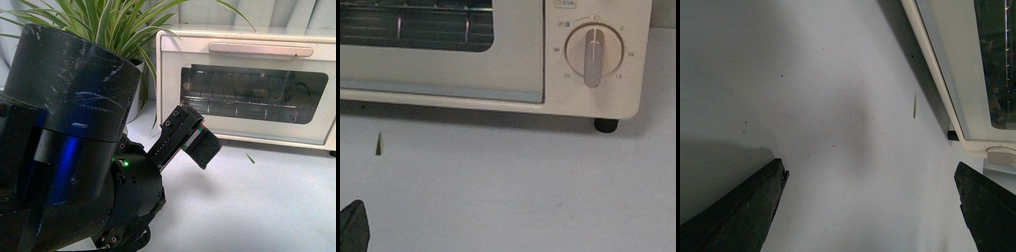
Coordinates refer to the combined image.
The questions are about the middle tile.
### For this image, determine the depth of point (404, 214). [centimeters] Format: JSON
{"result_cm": 31.4}

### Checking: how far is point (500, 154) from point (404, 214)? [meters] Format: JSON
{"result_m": 0.081}

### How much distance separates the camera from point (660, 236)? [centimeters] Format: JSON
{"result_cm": 29.6}

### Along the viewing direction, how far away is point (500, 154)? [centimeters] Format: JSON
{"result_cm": 35.9}

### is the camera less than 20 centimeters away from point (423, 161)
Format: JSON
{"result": false}

